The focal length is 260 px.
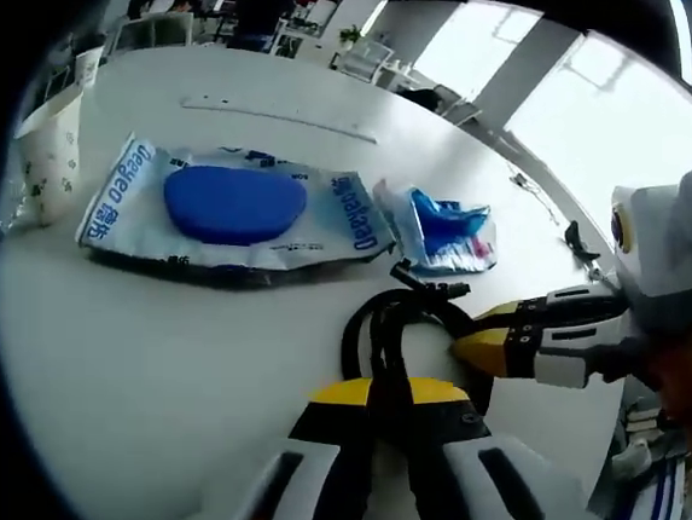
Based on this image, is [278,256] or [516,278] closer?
[278,256]

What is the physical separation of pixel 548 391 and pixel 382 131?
1.471ft

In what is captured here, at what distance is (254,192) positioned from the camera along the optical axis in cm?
16.8

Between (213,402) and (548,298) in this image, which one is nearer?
(213,402)

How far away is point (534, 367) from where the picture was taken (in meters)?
0.101

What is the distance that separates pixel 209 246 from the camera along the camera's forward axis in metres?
0.132

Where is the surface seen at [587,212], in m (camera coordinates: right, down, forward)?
(1.882, -0.413, 1.324)

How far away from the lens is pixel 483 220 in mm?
260

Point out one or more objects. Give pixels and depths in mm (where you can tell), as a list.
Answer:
- paper cup [45, 152]
- coiled black cable [423, 310]
- white table [115, 346]
- long white strip [290, 119]: 298 mm

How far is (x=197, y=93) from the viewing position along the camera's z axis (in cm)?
26.4

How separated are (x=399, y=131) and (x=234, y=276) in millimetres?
442

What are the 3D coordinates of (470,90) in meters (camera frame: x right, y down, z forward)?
(1.437, -2.129, 2.373)

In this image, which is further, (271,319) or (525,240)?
(525,240)

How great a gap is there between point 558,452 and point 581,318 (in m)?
0.158

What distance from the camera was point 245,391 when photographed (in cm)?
10.2

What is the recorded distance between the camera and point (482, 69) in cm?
217.7

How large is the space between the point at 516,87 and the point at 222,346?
3.078 m

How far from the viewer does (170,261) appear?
0.369 ft
